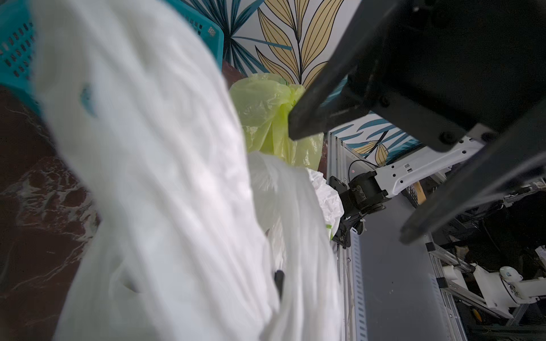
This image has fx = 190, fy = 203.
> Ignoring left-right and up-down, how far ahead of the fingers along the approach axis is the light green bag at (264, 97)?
27.9 centimetres
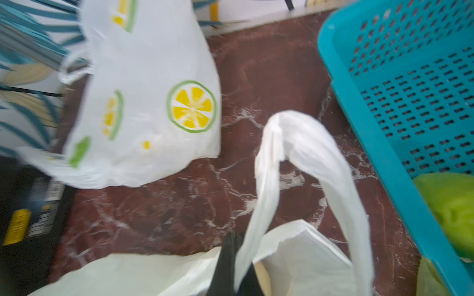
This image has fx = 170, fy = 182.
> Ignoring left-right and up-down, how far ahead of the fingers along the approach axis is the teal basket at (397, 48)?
17.8 centimetres
